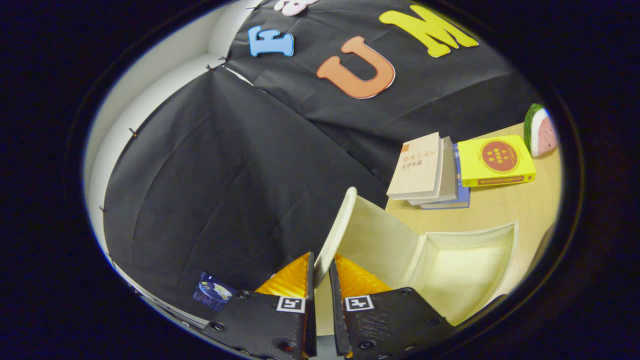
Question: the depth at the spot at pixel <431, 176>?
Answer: About 15.5 inches

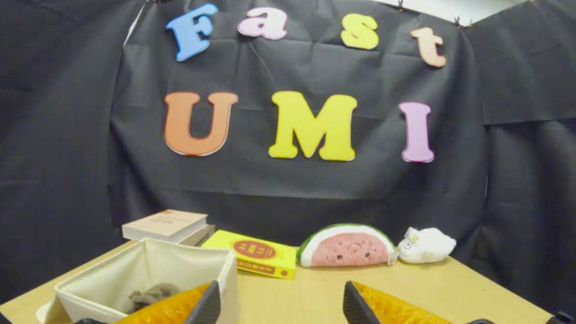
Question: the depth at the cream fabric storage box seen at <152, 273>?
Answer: About 16.0 inches

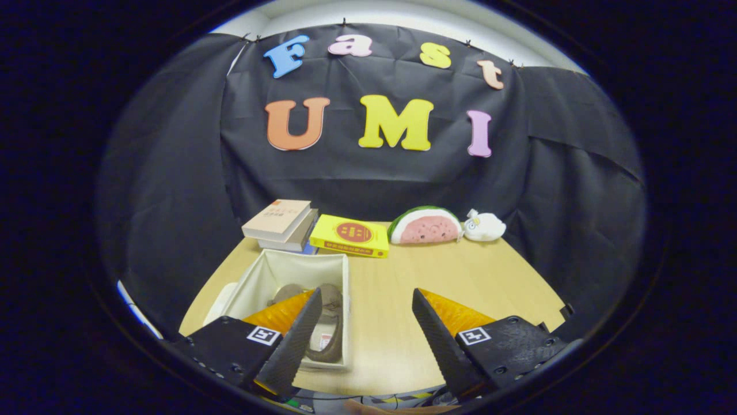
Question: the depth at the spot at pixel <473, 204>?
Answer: About 40.1 inches

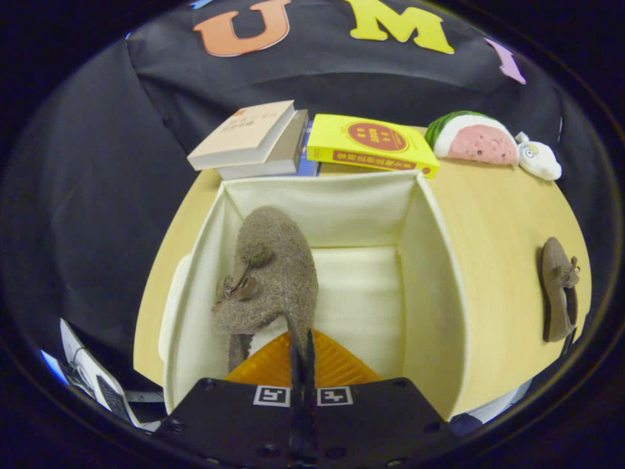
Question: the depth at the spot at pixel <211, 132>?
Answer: About 26.1 inches

